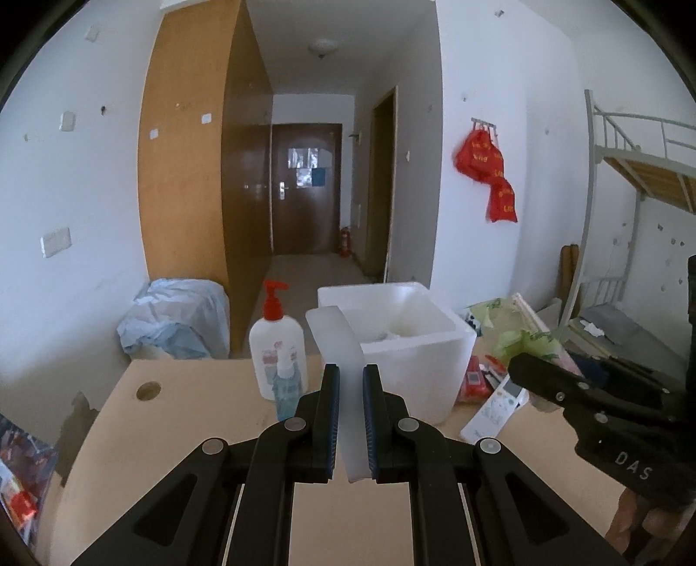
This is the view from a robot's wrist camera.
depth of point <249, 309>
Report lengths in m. 2.2 m
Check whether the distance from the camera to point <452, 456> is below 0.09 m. Yes
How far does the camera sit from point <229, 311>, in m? 1.5 m
